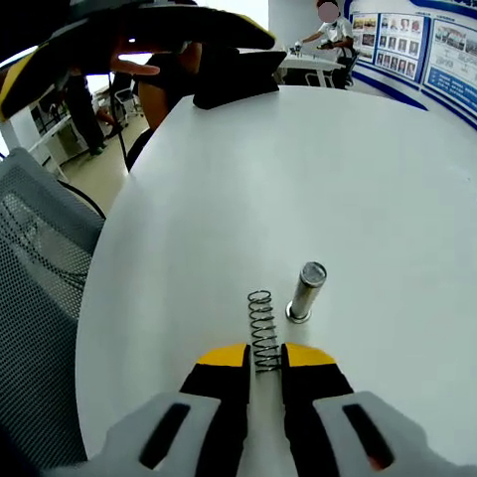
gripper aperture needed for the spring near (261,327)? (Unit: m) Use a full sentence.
The breadth of the spring near (261,327) is about 0.016 m.

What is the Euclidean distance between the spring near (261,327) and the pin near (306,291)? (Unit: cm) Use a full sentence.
The Euclidean distance from the spring near (261,327) to the pin near (306,291) measures 5.3 cm.

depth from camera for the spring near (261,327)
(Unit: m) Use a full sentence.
Relative to the camera, the spring near (261,327) sits at a depth of 0.127 m.

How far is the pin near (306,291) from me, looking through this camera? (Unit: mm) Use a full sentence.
From where the picture was taken, the pin near (306,291) is about 89 mm away.

